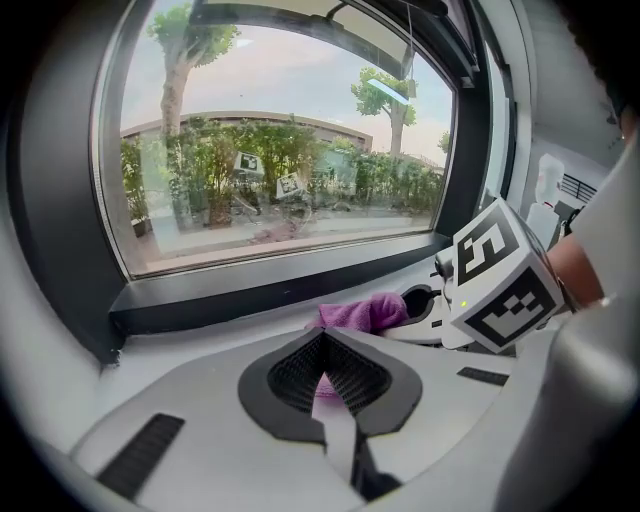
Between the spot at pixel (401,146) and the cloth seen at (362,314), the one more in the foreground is the cloth seen at (362,314).
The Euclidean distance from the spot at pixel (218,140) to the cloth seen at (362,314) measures 30.2 cm.
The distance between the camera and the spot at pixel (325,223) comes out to 30.3 cm.
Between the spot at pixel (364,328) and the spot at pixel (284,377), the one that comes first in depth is the spot at pixel (284,377).
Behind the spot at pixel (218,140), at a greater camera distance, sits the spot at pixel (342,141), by 8.1 cm.
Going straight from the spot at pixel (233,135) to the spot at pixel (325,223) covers 22.2 cm.
